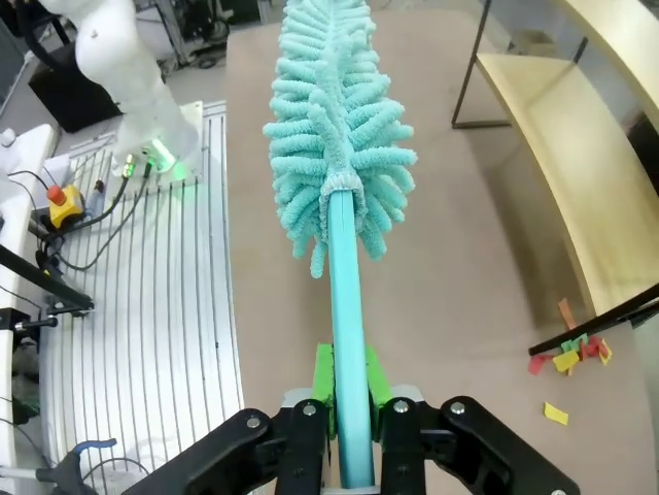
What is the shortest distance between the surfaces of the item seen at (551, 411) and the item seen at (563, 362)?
4.8 cm

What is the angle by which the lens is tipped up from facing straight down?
25 degrees

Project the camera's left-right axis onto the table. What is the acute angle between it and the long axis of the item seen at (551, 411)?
31 degrees

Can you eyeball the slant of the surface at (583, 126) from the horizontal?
1 degree

